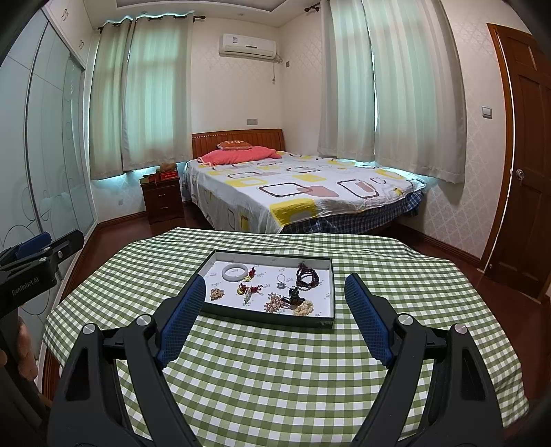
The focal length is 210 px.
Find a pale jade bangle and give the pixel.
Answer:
(235, 272)

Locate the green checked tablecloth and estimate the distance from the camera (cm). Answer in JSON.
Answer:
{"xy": [276, 371], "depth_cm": 28.5}

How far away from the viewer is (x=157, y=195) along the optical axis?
2.112 metres

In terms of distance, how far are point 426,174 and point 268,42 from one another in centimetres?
283.0

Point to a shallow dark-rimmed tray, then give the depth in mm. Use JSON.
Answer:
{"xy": [269, 318], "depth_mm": 379}

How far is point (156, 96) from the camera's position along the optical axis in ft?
6.484

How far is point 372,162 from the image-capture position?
190.8 cm

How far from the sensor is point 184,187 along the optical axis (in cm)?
255.5

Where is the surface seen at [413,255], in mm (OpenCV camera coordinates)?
(483, 120, 621)

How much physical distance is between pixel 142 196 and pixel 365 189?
2514 millimetres

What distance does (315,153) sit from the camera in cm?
262.2

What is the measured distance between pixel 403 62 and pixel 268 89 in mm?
2130

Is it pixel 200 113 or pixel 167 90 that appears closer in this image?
pixel 167 90

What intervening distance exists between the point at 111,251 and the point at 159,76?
212.9 cm

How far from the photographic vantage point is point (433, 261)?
1.749ft

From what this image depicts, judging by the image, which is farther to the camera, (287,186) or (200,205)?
(200,205)

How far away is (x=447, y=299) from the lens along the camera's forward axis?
1.232 ft

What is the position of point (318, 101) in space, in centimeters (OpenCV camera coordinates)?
(54.2, -151.8, 233.5)

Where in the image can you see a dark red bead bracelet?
[307,276]

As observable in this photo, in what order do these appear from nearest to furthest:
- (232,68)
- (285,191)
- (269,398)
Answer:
(269,398) → (285,191) → (232,68)

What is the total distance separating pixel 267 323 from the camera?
390mm

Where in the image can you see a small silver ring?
(281, 280)
